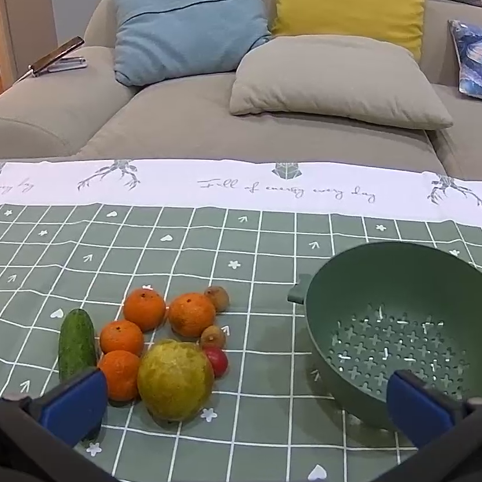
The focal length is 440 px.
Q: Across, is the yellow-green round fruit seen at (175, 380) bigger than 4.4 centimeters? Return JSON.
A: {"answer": true}
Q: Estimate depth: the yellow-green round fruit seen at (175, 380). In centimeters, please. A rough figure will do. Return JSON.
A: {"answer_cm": 33}
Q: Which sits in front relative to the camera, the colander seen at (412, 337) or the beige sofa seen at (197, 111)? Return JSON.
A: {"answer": "colander"}
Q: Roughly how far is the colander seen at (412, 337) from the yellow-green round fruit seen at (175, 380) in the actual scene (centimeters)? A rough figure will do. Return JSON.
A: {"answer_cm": 25}
